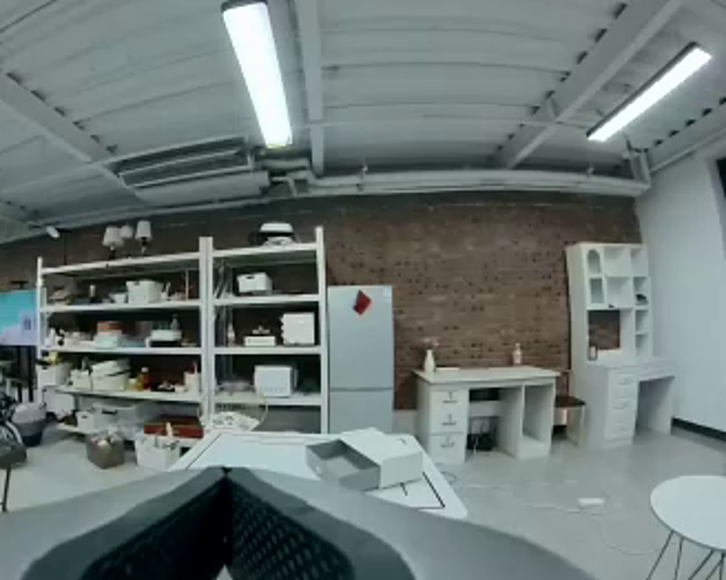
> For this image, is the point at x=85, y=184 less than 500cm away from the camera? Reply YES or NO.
YES.
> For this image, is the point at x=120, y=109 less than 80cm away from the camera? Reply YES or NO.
NO.
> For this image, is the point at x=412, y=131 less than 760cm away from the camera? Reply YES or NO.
YES.
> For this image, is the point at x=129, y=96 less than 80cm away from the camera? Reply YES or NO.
NO.
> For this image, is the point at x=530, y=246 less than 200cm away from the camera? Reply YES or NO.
NO.
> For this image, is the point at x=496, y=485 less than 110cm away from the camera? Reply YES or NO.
NO.
